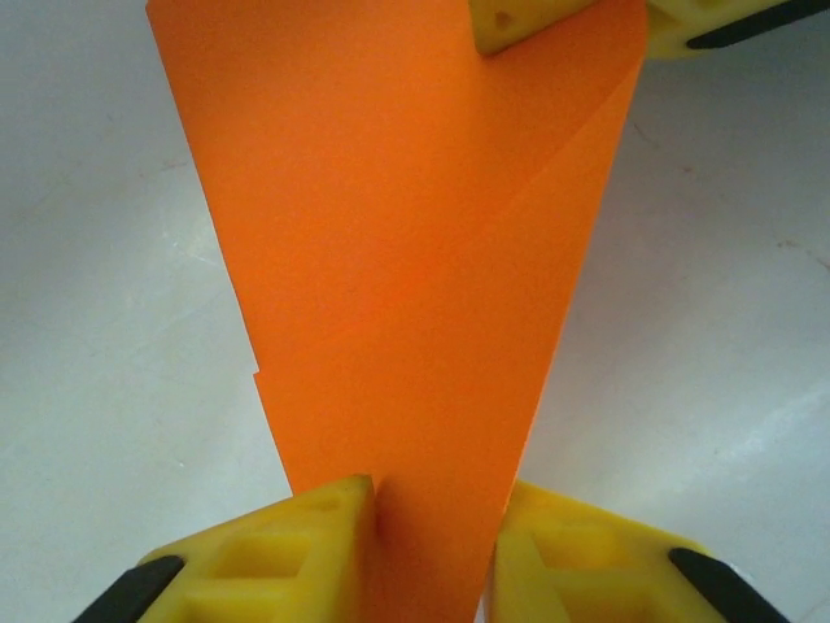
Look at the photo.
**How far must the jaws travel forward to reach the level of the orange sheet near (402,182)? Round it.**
Around 4 cm to go.

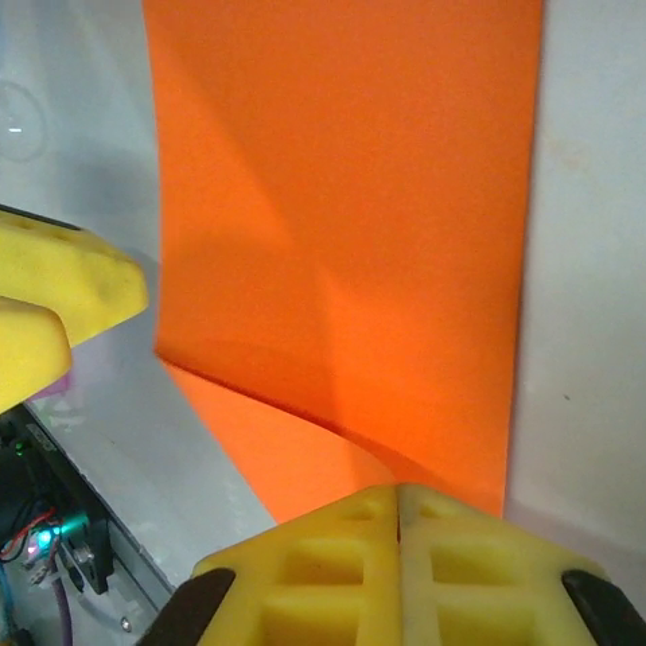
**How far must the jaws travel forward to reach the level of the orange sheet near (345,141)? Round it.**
Around 5 cm to go.

